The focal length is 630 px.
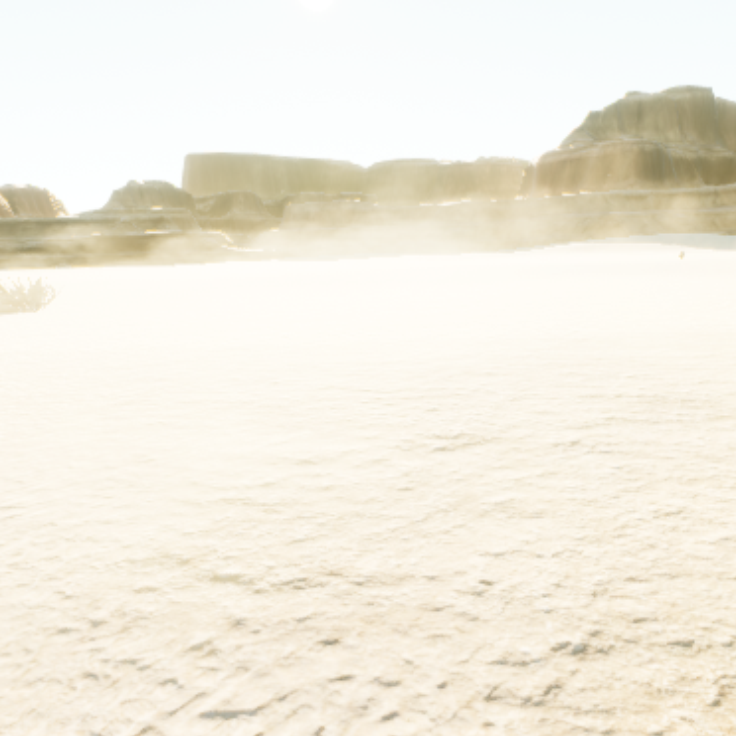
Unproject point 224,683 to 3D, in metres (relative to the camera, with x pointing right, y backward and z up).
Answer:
(-0.46, -1.97, -1.02)

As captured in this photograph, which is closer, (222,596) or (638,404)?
(222,596)

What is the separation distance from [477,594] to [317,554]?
31.3 inches

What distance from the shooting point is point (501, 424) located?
4.80 metres

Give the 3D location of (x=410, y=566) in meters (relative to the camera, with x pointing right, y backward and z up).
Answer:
(0.19, -2.65, -0.87)

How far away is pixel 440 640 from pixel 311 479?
1833 millimetres

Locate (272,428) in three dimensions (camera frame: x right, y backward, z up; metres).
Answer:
(-0.74, -5.06, -0.50)

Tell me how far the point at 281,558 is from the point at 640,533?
1.67m

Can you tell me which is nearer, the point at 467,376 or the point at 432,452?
the point at 432,452

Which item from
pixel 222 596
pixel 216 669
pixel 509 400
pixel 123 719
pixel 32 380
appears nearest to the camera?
pixel 123 719

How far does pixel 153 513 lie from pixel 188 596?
102cm

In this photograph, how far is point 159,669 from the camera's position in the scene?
207 cm

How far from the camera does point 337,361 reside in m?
8.11

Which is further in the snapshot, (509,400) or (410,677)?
(509,400)

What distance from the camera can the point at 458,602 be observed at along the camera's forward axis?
234 centimetres

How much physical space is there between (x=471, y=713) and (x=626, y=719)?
0.44 m

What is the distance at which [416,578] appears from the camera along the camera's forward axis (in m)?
2.54

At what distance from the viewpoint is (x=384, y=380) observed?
6713 mm

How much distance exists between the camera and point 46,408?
6207 millimetres

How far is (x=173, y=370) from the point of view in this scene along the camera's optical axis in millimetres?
7954

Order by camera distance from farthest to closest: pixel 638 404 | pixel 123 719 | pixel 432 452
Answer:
1. pixel 638 404
2. pixel 432 452
3. pixel 123 719

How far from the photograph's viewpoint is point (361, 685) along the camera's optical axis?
190cm

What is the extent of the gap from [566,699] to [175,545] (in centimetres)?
198
